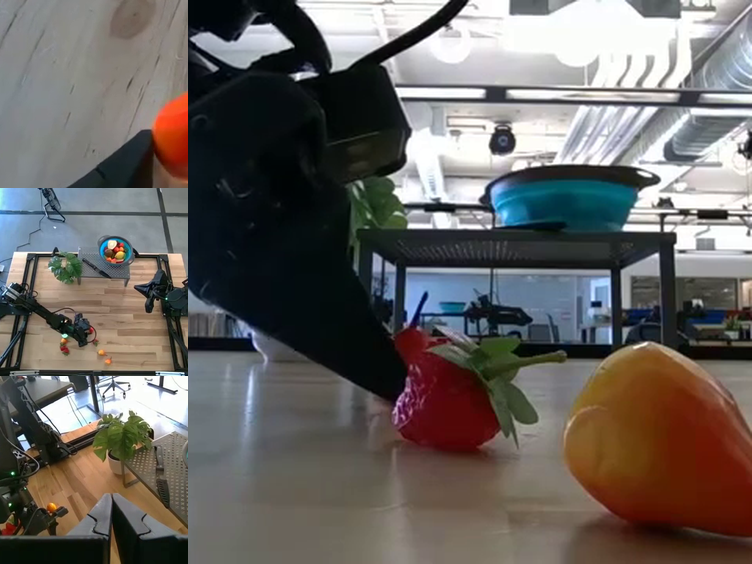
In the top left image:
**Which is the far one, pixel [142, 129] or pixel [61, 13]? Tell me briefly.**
Of pixel [142, 129] and pixel [61, 13], the one sitting further away is pixel [61, 13].

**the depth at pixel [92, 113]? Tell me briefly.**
Seen from the camera, pixel [92, 113] lies at a depth of 11.8 cm.

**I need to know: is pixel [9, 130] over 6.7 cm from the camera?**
Yep.

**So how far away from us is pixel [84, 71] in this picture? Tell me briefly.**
Looking through the camera, pixel [84, 71] is about 12.5 cm away.

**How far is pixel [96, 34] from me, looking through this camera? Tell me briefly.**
Pixel [96, 34] lies at roughly 13.1 cm from the camera.

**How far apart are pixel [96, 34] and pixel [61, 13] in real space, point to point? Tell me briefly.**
Going straight from pixel [96, 34] to pixel [61, 13] covers 1.9 cm.

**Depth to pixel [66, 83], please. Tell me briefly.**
The range from the camera to pixel [66, 83] is 12.4 cm.

